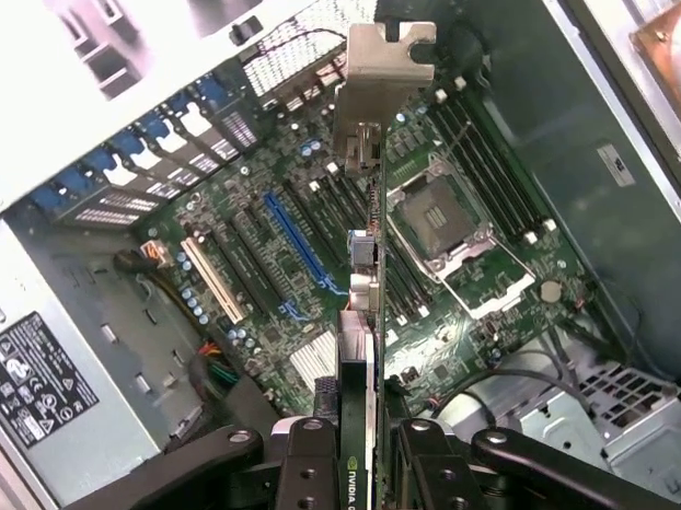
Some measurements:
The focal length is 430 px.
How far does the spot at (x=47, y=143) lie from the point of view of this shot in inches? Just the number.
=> 9.3
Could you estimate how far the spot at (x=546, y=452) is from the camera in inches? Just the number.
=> 3.6
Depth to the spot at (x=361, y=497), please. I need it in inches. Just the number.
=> 4.9
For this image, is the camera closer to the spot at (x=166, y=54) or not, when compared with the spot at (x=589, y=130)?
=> no
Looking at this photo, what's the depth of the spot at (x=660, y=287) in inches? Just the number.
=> 12.1
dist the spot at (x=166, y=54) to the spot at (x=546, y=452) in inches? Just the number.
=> 17.2
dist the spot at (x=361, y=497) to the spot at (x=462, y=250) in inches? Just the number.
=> 11.4
